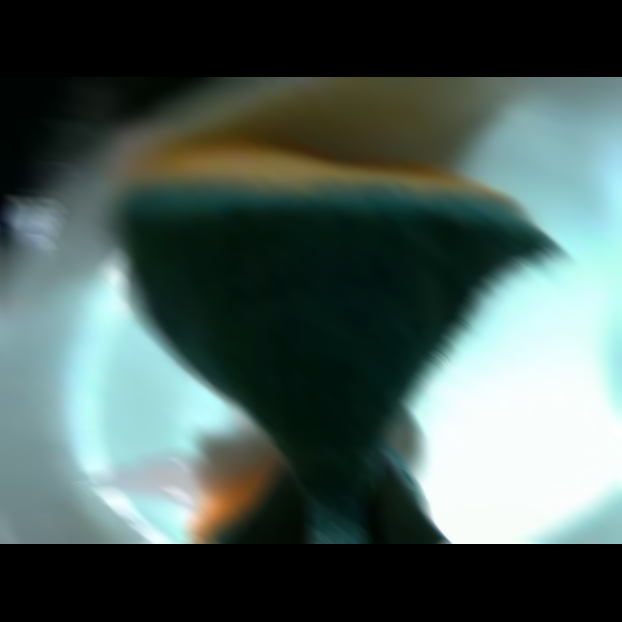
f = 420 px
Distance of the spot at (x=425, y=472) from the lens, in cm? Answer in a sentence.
I'd say 13.1 cm.
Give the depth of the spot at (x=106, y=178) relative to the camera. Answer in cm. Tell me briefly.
Roughly 8.5 cm from the viewpoint.
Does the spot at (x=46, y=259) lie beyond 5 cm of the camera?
yes
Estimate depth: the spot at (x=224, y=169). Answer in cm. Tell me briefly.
Looks like 8.3 cm.
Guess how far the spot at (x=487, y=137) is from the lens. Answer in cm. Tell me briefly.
About 8.6 cm from the camera.
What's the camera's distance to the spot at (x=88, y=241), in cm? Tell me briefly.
Approximately 9.0 cm.
